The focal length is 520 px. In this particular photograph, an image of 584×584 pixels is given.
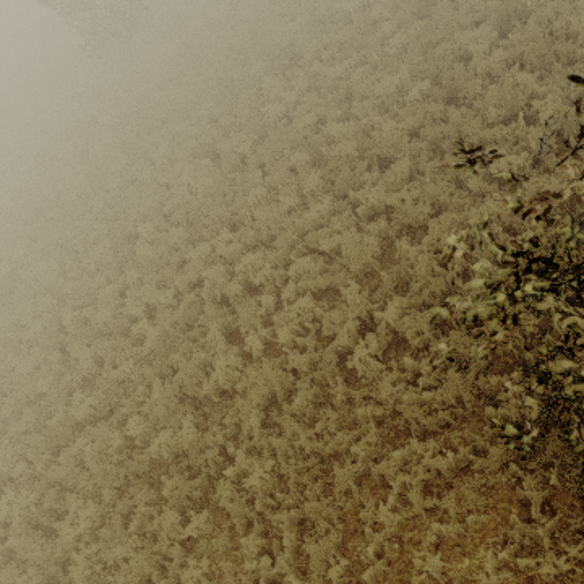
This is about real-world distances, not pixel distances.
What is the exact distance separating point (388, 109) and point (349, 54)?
275cm

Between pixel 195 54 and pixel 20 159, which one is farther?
pixel 20 159

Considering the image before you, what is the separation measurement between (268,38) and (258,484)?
593 inches

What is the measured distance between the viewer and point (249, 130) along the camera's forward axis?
14206 millimetres

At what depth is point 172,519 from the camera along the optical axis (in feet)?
25.7

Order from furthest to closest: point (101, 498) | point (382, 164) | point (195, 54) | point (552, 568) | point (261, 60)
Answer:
1. point (195, 54)
2. point (261, 60)
3. point (382, 164)
4. point (101, 498)
5. point (552, 568)

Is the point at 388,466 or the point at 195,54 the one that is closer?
the point at 388,466

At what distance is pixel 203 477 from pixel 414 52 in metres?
10.9

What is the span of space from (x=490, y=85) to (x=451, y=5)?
3626 millimetres

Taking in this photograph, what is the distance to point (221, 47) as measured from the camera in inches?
750

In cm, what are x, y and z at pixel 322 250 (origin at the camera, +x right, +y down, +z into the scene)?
(55, -85, 1072)

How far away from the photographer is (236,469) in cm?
822

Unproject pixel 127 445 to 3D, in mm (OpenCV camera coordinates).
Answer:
(-3238, 2985, 9820)

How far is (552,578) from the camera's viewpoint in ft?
18.4

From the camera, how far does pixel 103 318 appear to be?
38.4 ft

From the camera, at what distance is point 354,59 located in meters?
13.9

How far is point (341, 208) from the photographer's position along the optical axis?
10.7m

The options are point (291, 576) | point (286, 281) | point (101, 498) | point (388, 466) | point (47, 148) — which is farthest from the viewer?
point (47, 148)

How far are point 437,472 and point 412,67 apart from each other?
9658 mm

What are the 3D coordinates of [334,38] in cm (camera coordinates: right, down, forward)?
(115, -729, 1507)

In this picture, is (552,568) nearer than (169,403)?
Yes

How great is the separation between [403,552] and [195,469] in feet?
11.6

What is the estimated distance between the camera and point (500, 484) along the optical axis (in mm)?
6853
